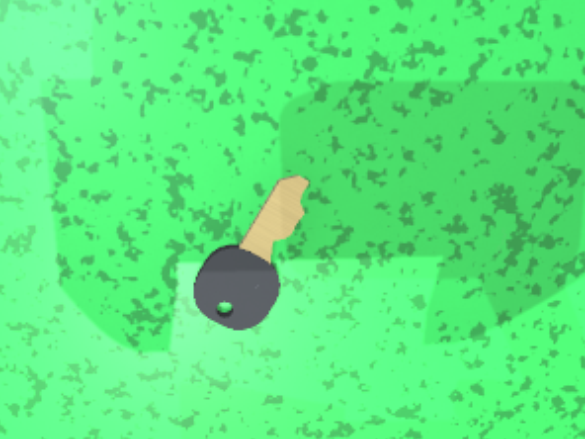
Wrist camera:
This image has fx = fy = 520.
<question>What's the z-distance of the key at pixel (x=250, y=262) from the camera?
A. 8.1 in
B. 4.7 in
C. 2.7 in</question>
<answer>B. 4.7 in</answer>
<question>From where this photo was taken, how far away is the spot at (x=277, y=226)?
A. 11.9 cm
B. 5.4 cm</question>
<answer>A. 11.9 cm</answer>
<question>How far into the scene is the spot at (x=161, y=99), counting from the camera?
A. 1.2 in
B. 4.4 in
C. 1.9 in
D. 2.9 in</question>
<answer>B. 4.4 in</answer>
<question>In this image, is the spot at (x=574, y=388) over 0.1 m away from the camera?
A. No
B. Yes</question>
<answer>B. Yes</answer>
